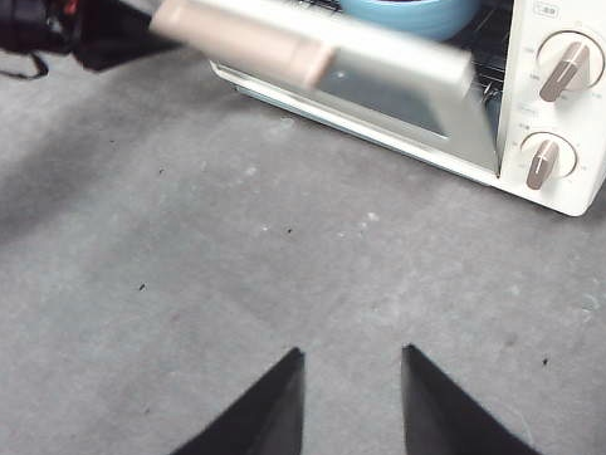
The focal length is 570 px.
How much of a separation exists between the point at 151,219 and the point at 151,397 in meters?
0.159

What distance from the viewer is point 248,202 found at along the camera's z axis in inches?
19.15

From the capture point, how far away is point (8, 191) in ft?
1.785

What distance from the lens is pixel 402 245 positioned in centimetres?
43.2

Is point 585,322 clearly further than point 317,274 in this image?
No

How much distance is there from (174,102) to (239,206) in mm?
164

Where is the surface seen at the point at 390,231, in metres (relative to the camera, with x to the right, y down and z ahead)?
(0.069, 0.003, 0.442)

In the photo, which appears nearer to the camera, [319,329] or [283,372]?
[283,372]

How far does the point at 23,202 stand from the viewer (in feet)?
1.748

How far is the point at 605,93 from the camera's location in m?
0.303

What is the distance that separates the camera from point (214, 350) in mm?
408

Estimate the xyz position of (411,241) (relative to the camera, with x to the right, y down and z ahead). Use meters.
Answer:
(0.084, 0.011, 0.433)

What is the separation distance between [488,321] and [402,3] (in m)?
0.222

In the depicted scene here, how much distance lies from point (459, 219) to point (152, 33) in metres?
0.272

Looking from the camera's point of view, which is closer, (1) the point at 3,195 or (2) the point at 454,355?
(2) the point at 454,355

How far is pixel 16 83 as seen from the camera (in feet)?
2.122

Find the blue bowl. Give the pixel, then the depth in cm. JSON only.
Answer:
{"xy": [407, 8], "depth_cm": 36.9}

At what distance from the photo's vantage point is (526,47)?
0.314m
